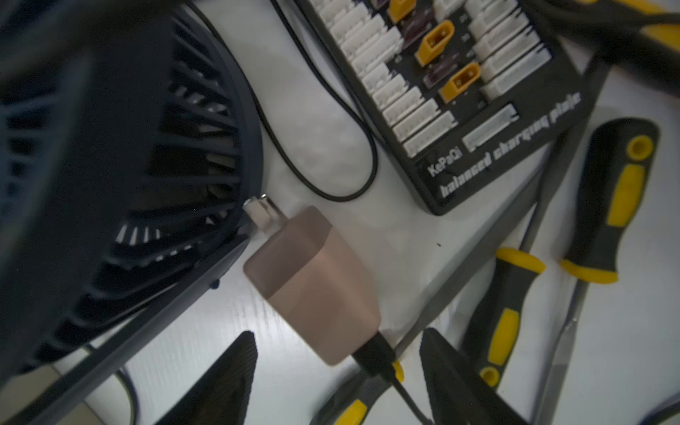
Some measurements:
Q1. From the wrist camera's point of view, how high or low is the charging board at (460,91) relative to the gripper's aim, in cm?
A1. 8.5 centimetres up

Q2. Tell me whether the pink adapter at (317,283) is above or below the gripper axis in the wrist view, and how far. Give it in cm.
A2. 3.1 centimetres up

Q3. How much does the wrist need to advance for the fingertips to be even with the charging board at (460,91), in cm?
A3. Approx. 3.8 centimetres

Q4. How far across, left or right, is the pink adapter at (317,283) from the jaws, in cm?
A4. 0.7 centimetres left

